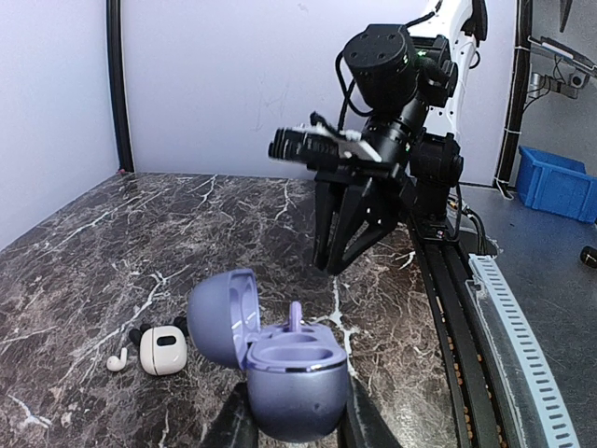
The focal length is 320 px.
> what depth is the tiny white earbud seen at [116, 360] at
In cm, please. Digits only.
25.2
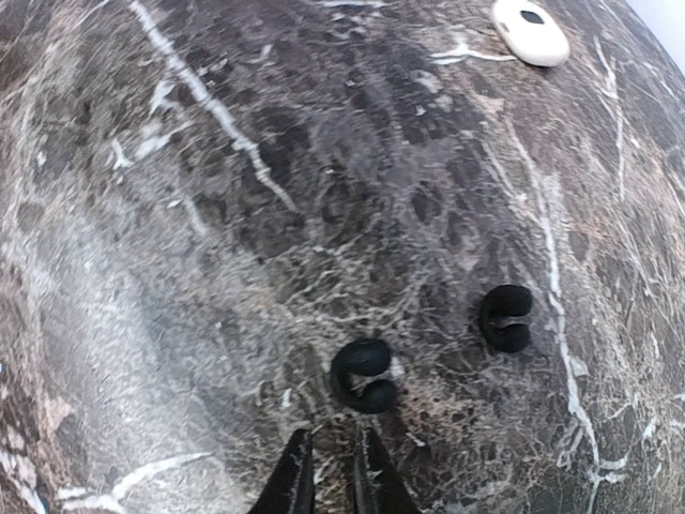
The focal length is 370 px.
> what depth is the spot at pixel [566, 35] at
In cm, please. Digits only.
20.6
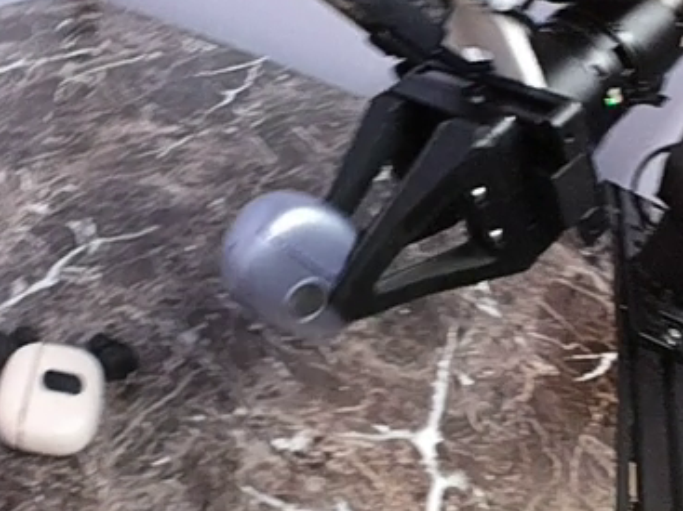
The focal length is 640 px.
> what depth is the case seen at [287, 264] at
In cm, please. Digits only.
22.6
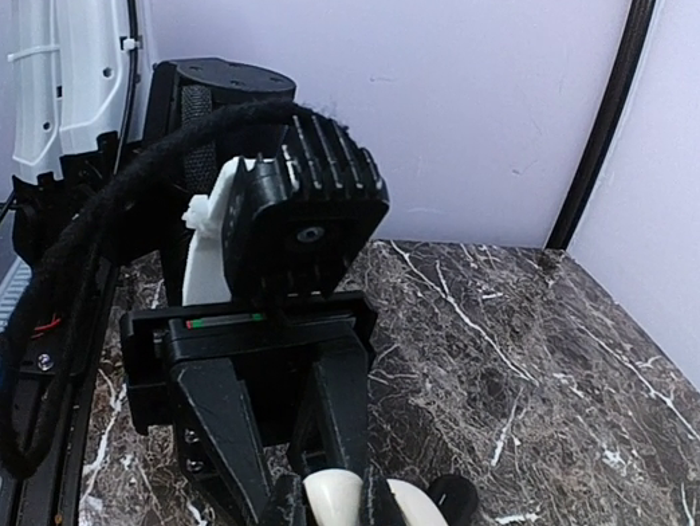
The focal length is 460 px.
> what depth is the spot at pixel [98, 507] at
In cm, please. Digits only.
24.3
